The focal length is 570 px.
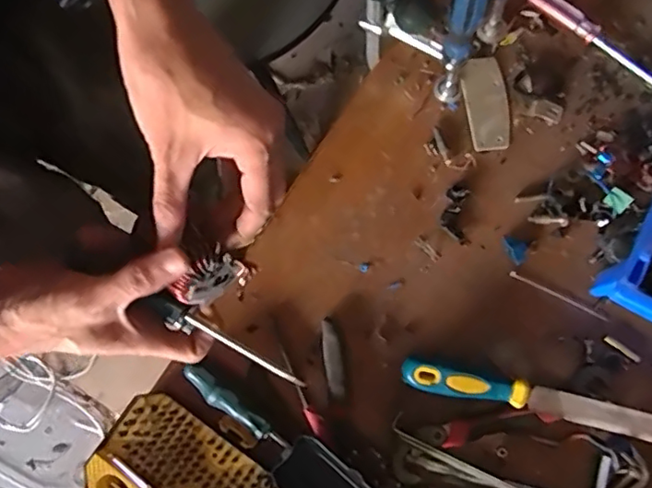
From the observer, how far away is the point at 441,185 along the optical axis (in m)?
0.561

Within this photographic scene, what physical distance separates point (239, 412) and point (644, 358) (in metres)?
0.366

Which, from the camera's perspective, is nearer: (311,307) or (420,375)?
(420,375)

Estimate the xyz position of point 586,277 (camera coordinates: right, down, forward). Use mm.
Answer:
(246, 32, 529)

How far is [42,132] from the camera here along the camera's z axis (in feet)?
1.768

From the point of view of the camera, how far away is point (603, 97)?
570 millimetres

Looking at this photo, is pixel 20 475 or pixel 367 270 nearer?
pixel 367 270

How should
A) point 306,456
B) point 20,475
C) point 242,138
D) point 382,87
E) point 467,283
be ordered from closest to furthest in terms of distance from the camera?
point 242,138 → point 306,456 → point 467,283 → point 382,87 → point 20,475

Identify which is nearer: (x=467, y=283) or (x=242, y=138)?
(x=242, y=138)

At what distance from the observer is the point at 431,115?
584 mm

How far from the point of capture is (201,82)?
31.6cm

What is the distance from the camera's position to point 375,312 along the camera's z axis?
1.753ft

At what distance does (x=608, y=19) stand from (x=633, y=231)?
240 mm

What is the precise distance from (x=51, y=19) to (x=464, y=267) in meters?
0.419

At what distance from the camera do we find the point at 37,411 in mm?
1259

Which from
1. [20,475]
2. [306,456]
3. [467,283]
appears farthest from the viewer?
[20,475]

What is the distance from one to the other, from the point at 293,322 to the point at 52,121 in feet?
0.958

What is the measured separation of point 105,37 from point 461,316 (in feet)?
1.360

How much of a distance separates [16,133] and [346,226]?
0.305m

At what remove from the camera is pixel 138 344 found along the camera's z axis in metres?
0.374

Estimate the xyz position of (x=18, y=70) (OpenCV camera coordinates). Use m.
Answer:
(-0.253, -0.144, 0.483)

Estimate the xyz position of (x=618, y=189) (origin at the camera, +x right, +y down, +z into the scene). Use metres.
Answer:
(0.280, -0.052, 0.534)

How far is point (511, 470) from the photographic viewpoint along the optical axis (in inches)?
19.49
